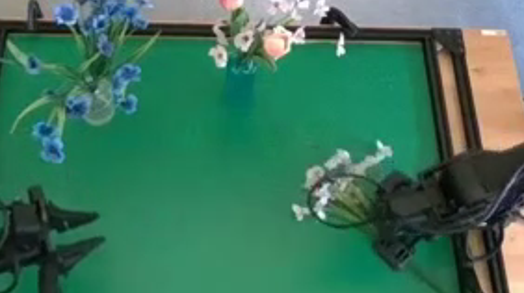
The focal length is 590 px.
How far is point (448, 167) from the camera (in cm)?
77.5
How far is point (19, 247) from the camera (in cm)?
82.7
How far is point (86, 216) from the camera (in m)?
0.904
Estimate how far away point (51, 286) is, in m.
0.809
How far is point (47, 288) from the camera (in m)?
0.807
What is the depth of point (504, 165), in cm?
74.8
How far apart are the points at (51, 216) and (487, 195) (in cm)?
60.2
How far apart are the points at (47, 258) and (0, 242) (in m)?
0.073
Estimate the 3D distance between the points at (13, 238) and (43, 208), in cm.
10.5
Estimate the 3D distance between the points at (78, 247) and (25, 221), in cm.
9.4
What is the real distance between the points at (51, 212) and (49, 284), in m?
0.116
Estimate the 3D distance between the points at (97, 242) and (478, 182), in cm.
53.1
